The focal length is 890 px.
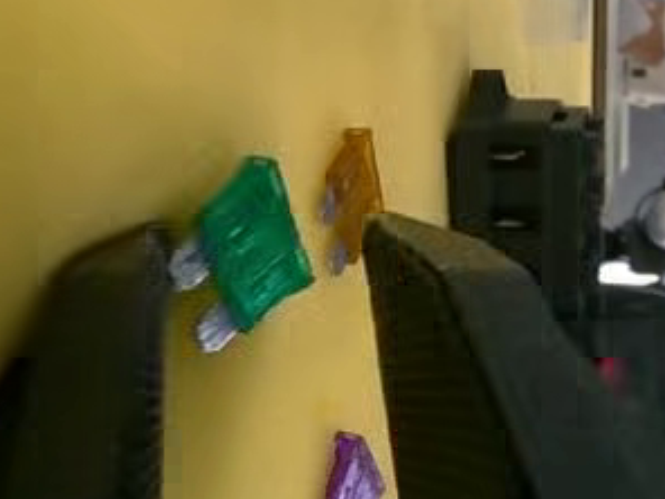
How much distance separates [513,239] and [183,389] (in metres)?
0.144

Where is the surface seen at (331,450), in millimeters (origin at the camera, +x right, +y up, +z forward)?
(-1, -32, 147)

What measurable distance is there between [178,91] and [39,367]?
0.131 feet

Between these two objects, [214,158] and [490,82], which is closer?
[214,158]

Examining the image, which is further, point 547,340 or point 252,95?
point 252,95

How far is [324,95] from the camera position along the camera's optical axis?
0.454 feet

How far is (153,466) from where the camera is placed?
75 mm

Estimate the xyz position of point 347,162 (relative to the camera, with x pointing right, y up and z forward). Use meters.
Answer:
(0.002, 0.014, 0.143)

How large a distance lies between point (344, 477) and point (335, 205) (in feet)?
0.143

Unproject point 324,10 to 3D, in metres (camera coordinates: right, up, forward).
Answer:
(-0.002, 0.038, 0.136)

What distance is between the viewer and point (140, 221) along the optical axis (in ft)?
0.297

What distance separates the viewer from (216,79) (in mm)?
104

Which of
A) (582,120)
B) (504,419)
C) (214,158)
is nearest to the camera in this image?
(504,419)

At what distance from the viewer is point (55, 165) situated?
7.6 centimetres

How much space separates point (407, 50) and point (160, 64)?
10.4cm

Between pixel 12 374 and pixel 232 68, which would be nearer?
pixel 12 374

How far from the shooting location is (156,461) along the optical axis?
0.254 feet

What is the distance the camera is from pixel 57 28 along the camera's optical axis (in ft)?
0.246

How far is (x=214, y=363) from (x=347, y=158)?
4.9 cm

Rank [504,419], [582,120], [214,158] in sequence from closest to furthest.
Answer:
[504,419], [214,158], [582,120]

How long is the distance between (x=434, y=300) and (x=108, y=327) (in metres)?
0.028

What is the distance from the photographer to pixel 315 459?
5.52 inches

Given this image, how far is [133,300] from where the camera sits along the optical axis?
75mm
